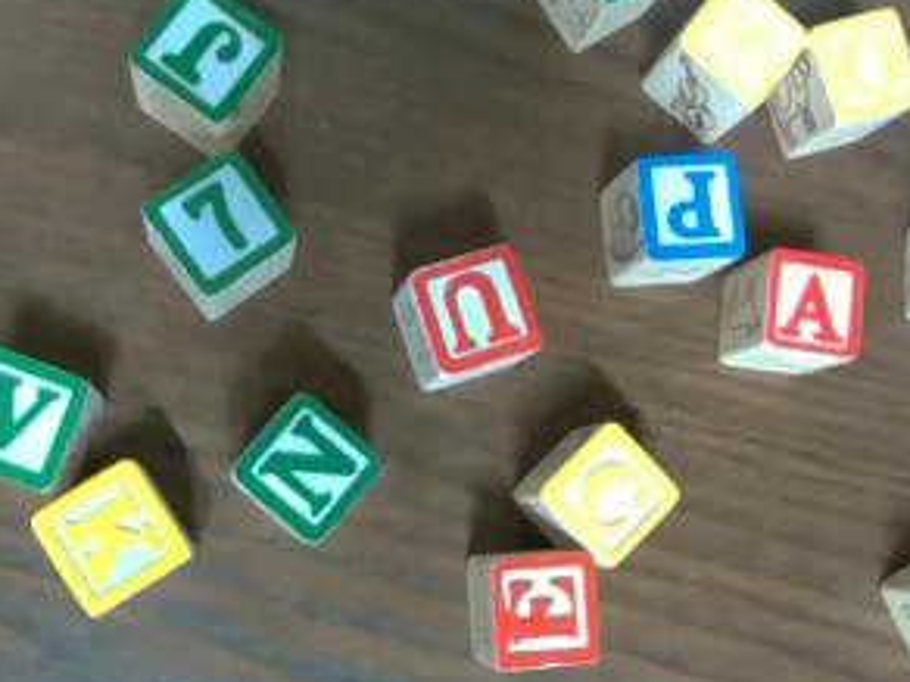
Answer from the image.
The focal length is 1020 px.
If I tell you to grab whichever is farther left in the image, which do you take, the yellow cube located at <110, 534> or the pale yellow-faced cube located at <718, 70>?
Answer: the yellow cube
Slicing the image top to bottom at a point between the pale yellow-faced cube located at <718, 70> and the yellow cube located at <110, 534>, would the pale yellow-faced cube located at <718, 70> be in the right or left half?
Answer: right
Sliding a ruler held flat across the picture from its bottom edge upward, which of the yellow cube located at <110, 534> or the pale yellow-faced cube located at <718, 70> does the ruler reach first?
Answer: the yellow cube
